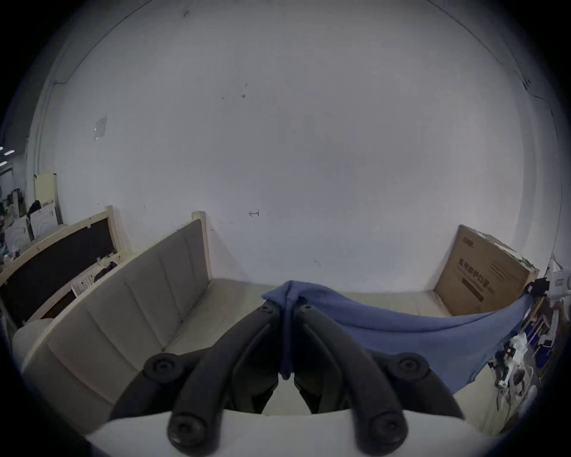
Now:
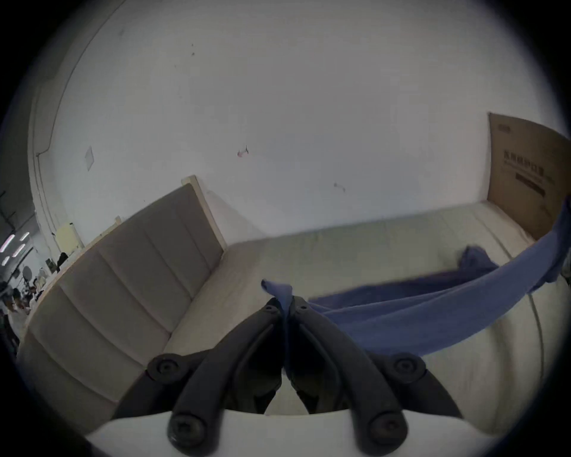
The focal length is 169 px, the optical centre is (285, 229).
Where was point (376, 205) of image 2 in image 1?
[341, 281]
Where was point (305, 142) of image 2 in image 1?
[306, 224]
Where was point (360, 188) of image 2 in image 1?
[333, 267]
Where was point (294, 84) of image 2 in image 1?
[317, 176]
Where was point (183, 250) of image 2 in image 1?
[184, 279]
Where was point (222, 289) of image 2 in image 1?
[211, 319]
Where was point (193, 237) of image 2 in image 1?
[192, 268]
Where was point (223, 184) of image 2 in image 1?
[227, 229]
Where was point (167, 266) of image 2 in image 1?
[170, 292]
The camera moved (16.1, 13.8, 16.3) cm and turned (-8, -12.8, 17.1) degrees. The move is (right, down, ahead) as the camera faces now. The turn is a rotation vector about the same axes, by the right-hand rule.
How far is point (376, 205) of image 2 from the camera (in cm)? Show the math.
Same point in image 1: (341, 281)
Lens distortion: too large to triangulate
Estimated depth ≈ 63.1 cm
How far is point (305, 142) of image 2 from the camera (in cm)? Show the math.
Same point in image 1: (306, 224)
Lens distortion: too large to triangulate
Estimated depth ≈ 55.3 cm
